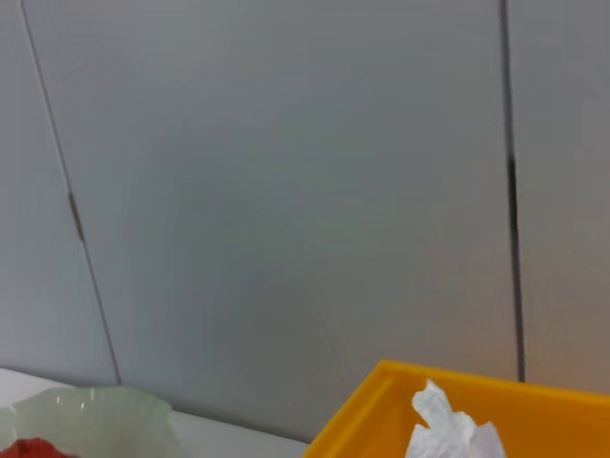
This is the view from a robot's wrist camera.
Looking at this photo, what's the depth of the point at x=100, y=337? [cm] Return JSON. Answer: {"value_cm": 59.8}
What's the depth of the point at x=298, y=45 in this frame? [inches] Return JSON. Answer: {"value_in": 15.6}
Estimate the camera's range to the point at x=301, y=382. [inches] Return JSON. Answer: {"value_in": 19.4}
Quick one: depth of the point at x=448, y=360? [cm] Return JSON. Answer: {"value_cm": 42.1}
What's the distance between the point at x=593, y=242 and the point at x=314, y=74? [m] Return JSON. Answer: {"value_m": 0.209}
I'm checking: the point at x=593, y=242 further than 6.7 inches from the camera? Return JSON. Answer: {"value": true}
